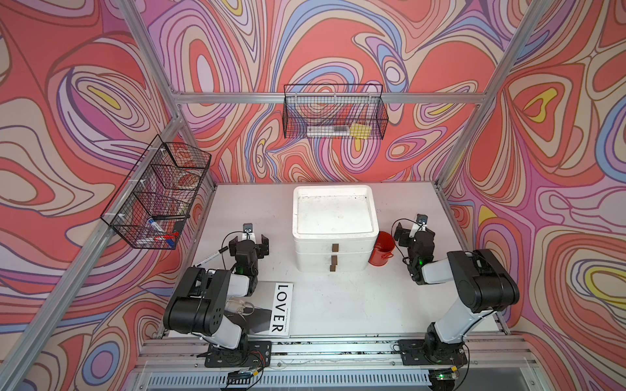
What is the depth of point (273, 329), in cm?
76.2
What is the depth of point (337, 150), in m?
1.124
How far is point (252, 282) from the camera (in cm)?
71.3
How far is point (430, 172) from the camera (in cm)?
123.7
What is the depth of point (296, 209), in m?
0.789
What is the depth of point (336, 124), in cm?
102.6
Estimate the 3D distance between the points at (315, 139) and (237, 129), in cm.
34.5
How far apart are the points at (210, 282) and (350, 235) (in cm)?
41.1
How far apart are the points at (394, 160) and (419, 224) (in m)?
0.467
